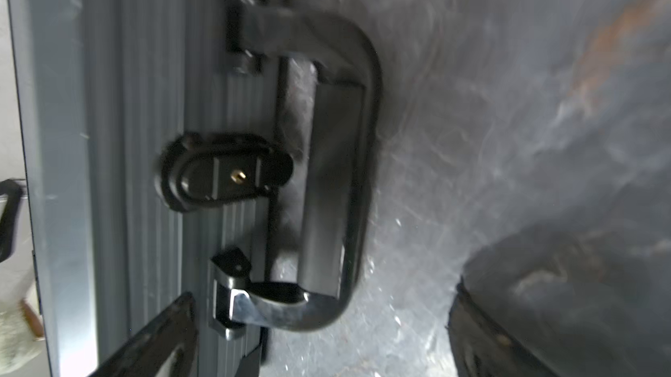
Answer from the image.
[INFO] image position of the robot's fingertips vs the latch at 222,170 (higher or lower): lower
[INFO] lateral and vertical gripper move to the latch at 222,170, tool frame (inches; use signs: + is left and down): (1.9, -1.1)
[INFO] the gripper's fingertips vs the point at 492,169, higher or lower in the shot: lower
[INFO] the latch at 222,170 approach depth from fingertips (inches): 1.5
